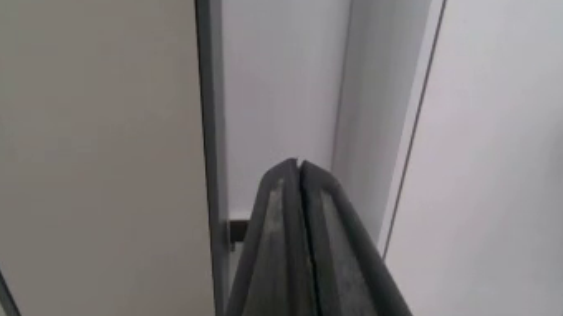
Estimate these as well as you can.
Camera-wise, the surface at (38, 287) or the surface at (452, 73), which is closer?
the surface at (452, 73)
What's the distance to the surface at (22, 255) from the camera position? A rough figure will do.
0.49 metres
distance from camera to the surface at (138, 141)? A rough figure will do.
0.42 metres
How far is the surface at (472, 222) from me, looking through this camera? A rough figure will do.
0.49 metres
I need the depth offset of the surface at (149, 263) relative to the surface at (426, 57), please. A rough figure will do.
0.11 metres
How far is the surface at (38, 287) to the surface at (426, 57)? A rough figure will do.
0.41 metres
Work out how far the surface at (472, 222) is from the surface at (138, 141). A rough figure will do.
0.30 metres
